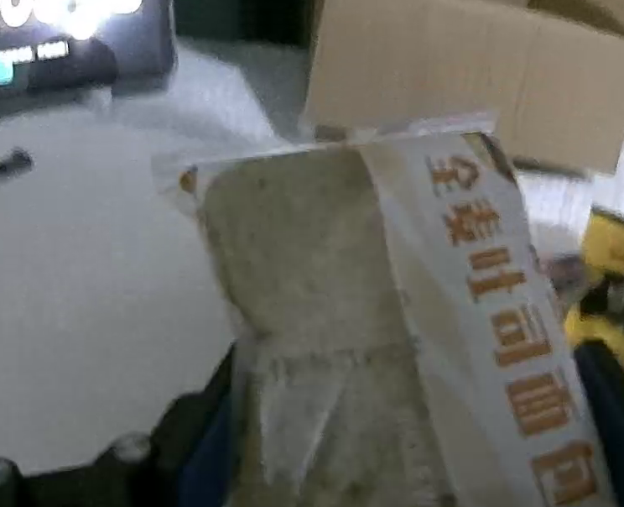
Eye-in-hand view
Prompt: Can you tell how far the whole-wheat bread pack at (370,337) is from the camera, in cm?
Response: 9.9 centimetres

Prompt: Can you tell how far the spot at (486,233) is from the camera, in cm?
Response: 10.7 centimetres

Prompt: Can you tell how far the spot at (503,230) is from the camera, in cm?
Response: 10.7 centimetres

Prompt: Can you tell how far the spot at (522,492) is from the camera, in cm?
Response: 8.0 centimetres

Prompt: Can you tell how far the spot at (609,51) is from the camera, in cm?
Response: 32.3 centimetres

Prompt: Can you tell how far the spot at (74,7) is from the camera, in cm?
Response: 35.4 centimetres

